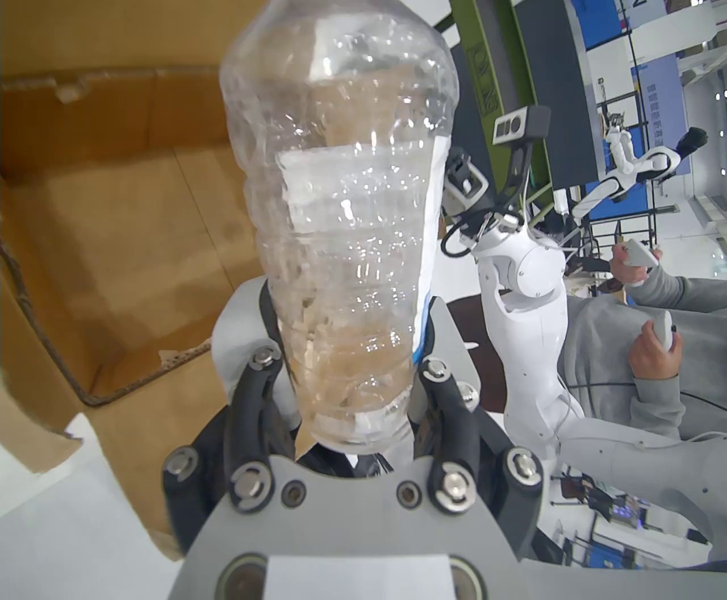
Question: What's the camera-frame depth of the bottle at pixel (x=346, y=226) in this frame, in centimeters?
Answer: about 7.9 cm

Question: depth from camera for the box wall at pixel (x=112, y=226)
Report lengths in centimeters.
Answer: about 30.7 cm

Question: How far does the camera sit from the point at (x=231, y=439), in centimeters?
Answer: about 6.8 cm

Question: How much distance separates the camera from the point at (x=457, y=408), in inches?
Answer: about 3.0 in

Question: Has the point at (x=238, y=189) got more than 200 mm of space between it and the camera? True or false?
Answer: true

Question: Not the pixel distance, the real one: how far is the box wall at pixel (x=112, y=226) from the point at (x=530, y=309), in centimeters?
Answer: about 55.3 cm

